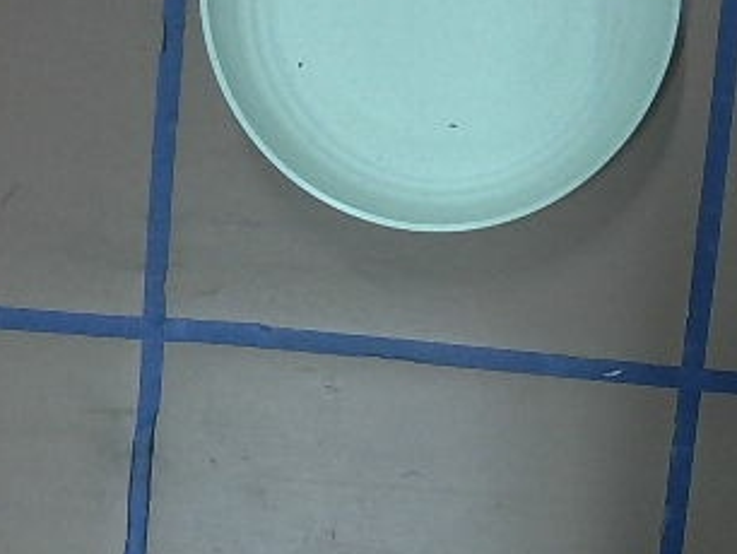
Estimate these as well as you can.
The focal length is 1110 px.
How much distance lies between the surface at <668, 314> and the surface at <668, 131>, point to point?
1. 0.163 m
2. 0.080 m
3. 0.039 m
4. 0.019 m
2
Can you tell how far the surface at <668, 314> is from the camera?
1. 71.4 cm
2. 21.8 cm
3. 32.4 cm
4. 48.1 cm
4
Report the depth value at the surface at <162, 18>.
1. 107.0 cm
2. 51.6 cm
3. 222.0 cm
2
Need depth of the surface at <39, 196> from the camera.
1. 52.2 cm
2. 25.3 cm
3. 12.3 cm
1
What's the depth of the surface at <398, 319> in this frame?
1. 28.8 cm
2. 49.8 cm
2
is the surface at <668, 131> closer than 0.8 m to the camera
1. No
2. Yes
2
